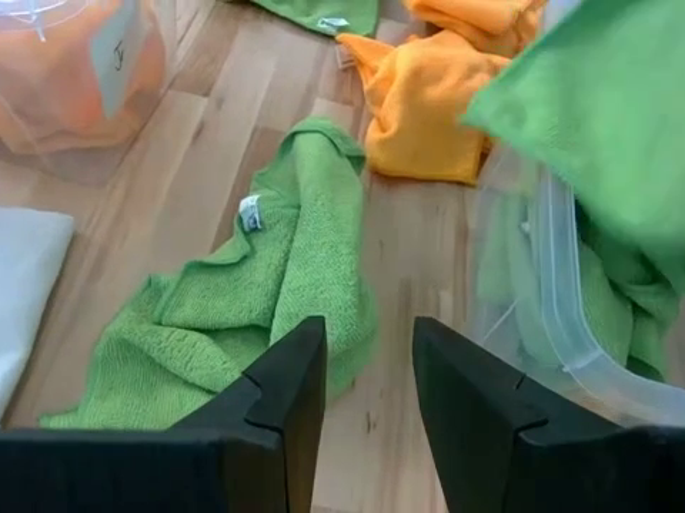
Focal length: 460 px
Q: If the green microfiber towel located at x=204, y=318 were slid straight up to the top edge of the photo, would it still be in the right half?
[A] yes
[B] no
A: B
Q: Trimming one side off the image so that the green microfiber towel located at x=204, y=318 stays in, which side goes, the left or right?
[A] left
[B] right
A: B
